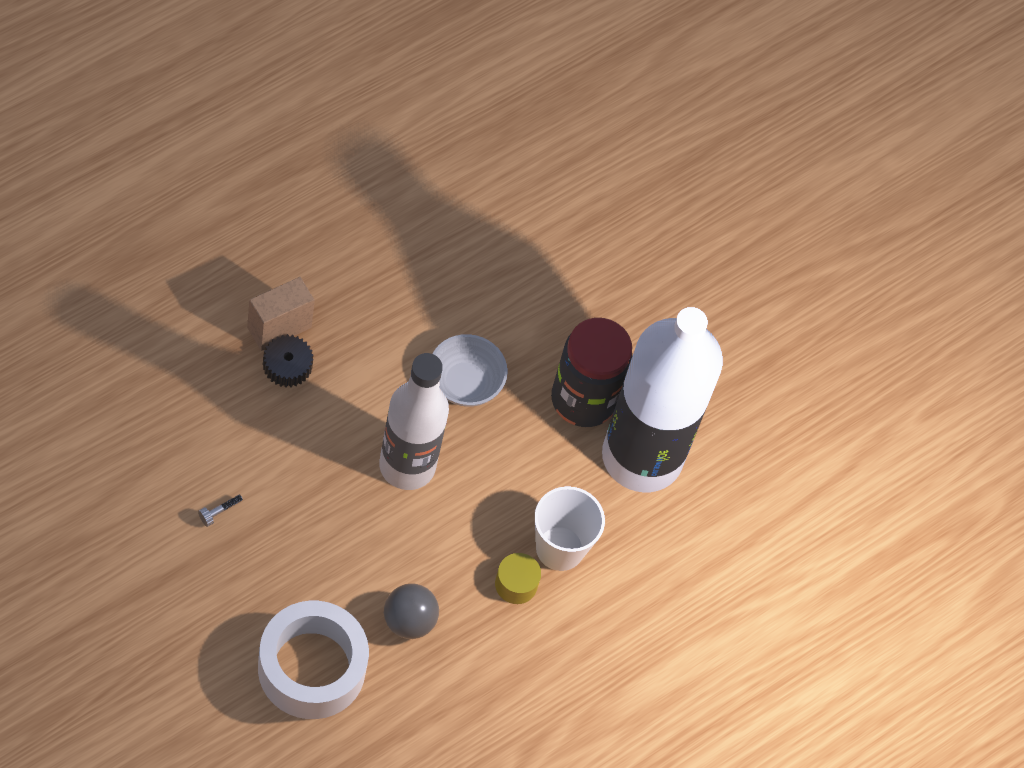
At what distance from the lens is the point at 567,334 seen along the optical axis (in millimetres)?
3264

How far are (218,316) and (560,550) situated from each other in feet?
1.516

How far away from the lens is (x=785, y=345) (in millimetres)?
3289

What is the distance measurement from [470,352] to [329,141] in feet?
0.988

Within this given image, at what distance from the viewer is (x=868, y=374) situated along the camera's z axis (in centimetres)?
328.5

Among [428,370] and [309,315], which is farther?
[309,315]

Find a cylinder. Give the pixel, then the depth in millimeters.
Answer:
(518, 578), 3099 millimeters

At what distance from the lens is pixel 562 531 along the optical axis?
124.29 inches

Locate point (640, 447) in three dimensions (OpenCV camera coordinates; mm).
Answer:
(132, 65, 3101)

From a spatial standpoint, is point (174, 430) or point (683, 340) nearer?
point (683, 340)

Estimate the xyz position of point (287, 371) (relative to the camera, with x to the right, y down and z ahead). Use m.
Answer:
(-0.236, -0.013, 3.183)

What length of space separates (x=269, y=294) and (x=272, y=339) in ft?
0.178

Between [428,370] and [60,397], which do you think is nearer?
[428,370]

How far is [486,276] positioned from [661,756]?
56.9cm

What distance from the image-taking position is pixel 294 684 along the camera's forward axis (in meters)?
3.002

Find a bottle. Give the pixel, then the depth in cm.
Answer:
(415, 426), 303.1 cm

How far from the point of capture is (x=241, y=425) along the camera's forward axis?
3.172 m

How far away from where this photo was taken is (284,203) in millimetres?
3295

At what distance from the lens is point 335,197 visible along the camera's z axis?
330.5 cm
